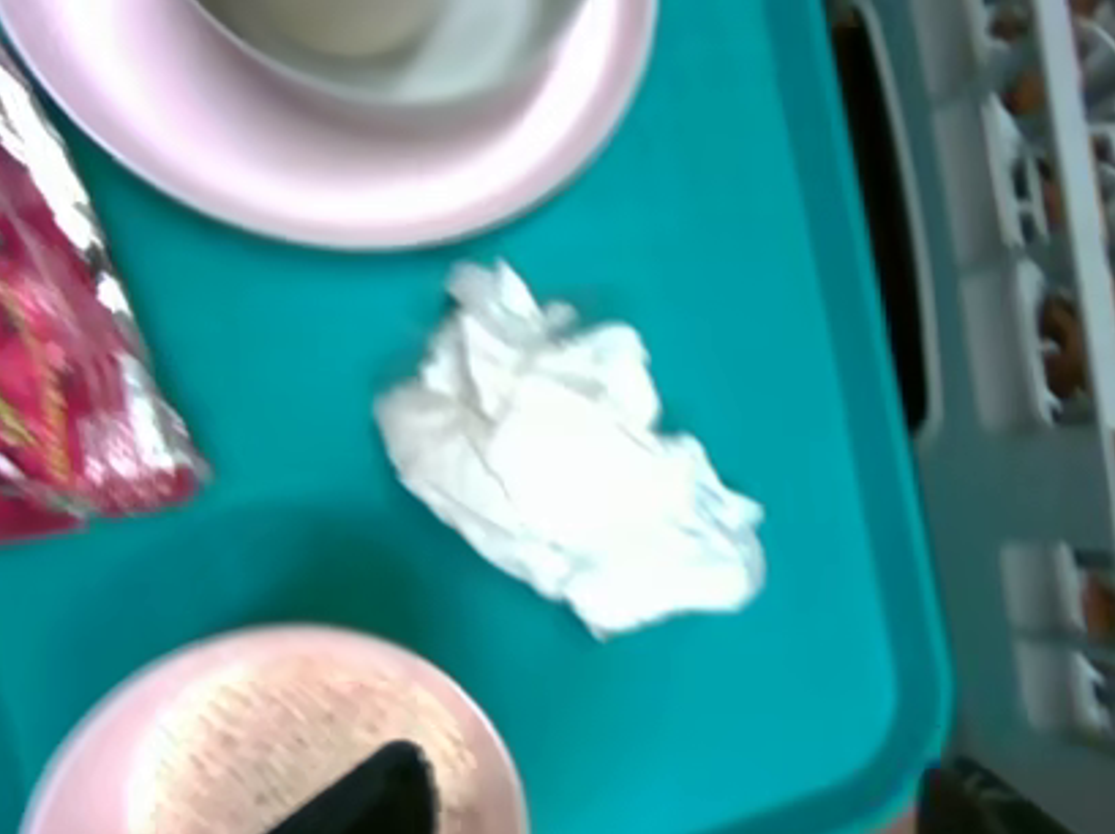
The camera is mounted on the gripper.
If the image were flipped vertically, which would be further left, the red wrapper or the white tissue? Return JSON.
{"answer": "the red wrapper"}

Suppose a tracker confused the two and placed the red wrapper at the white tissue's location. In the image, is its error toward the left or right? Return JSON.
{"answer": "right"}

